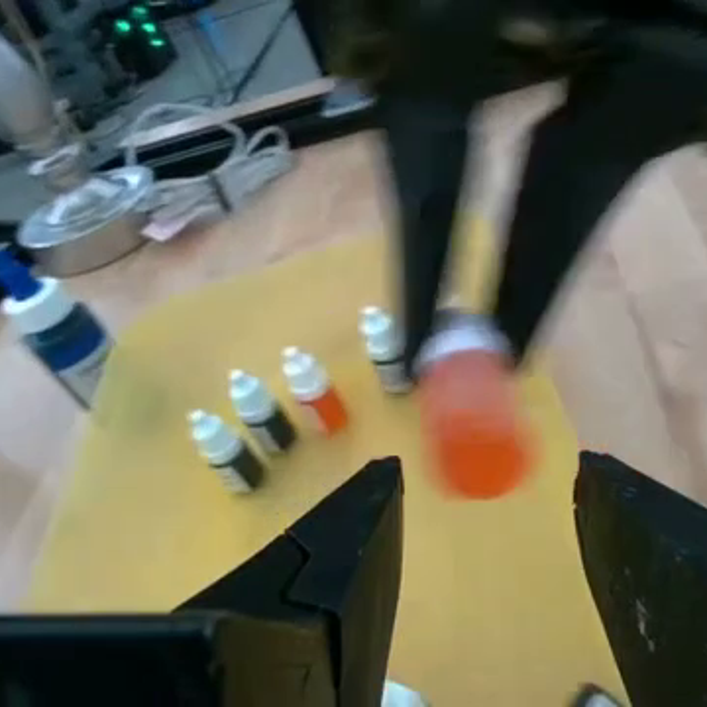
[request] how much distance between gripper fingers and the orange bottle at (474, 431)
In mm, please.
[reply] 8 mm
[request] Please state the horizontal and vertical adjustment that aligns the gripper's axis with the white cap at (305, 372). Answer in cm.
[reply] left 6.5 cm and down 4.9 cm
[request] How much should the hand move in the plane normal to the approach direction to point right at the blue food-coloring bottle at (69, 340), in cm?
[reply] left 18.4 cm and down 4.1 cm
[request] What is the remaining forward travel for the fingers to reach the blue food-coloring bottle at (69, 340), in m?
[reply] 0.196 m
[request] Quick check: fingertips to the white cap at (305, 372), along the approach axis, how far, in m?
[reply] 0.175 m
